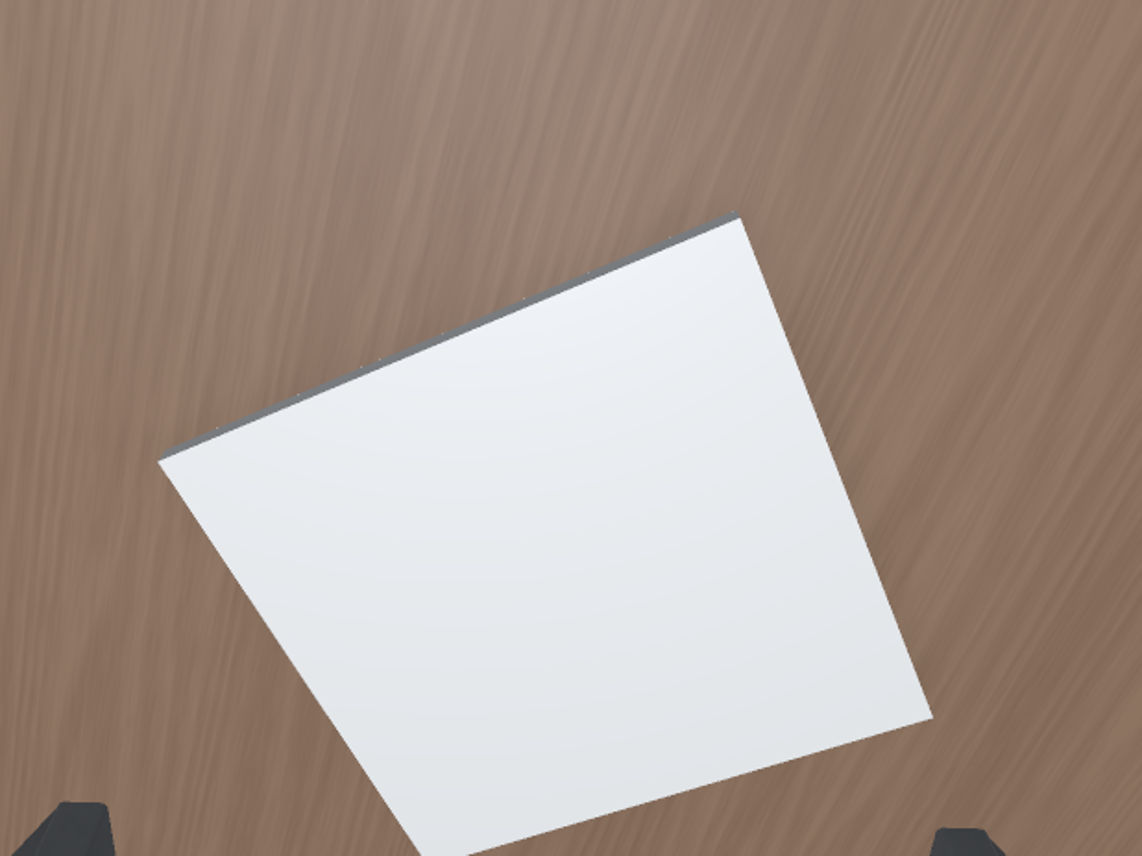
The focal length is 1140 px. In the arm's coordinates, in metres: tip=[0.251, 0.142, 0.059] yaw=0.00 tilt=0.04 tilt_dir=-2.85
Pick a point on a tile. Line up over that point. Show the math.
Tile: at (564, 551)
Spot straight below the gripper: (529, 549)
Offset right in the picture ≈ 0.007 m
Offset up in the picture ≈ 0.000 m
Picture right, in the arm's axes = (cos(yaw), sin(yaw)) = (cos(0.00), sin(0.00)) = (1.000, 0.000)
Picture up, in the arm's axes = (-sin(yaw), cos(yaw)) = (0.000, 1.000)
Move = offset right × picture right + offset up × picture up = 0.007 × (1.000, 0.000) + 0.000 × (0.000, 1.000) = (0.007, 0.000) m
New position = tip + move = (0.251, 0.142) + (0.007, 0.000) = (0.258, 0.142) m
Distance to move = √(0.007² + 0.000²) = 0.007 m
Already lined up (within 0.02 m)? 0.007 < 0.02, so yes
